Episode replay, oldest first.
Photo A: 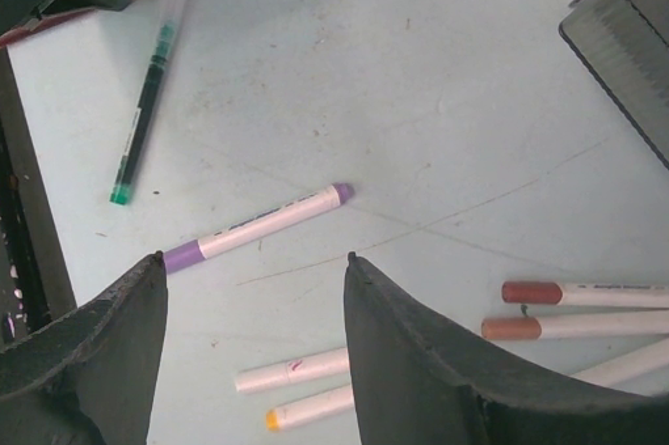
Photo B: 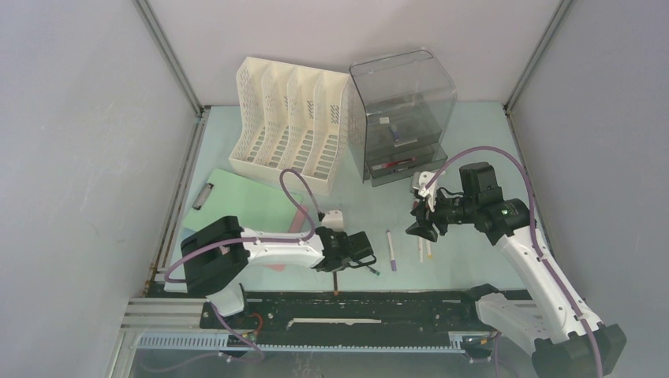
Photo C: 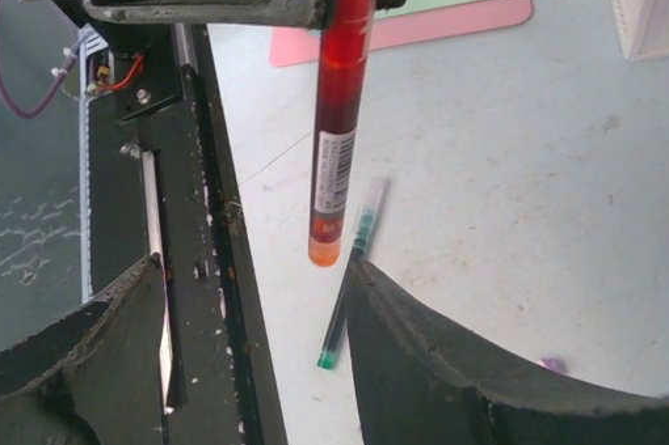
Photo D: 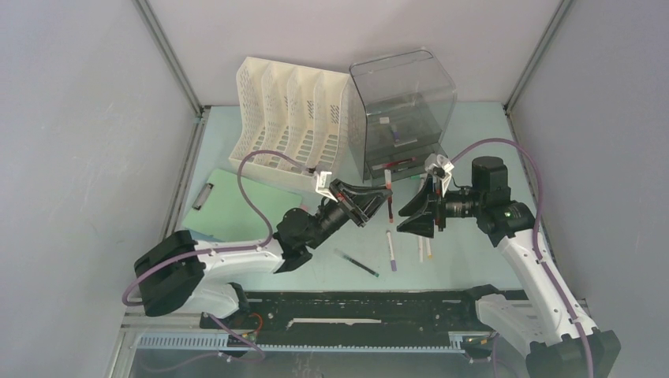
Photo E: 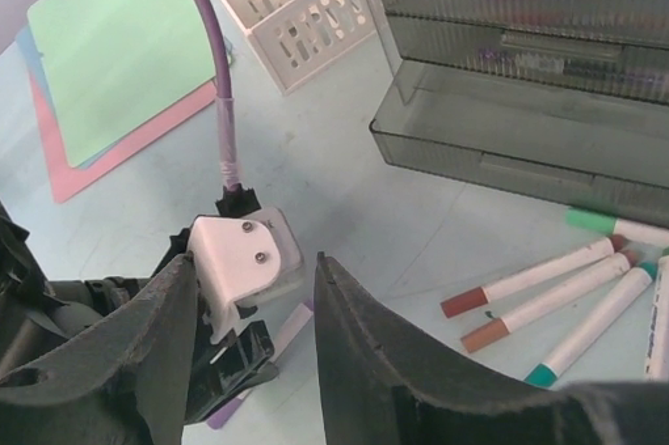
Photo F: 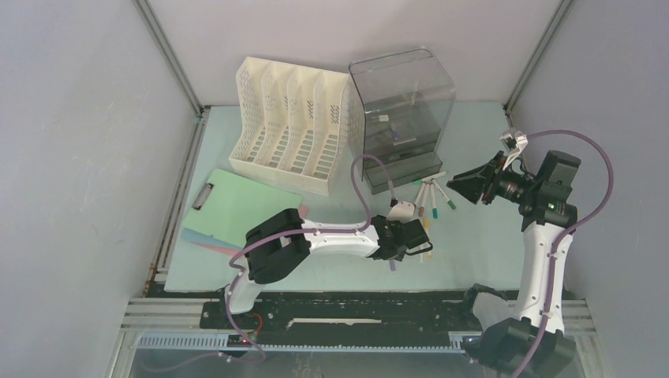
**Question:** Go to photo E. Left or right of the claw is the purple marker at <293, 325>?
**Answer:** right

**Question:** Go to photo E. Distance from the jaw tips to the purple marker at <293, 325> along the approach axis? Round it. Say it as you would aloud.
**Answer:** twelve centimetres

